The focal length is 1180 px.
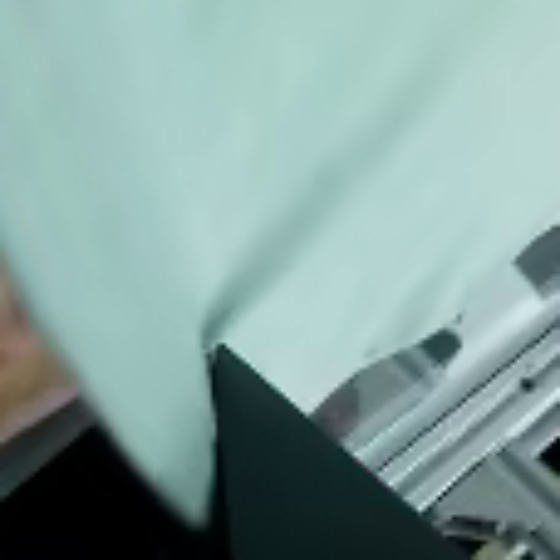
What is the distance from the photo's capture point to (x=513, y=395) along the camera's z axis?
0.47 m

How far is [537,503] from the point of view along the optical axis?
451 mm

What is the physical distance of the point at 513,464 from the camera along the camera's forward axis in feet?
1.51

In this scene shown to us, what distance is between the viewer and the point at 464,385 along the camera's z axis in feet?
1.47

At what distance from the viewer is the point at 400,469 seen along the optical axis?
44.0cm
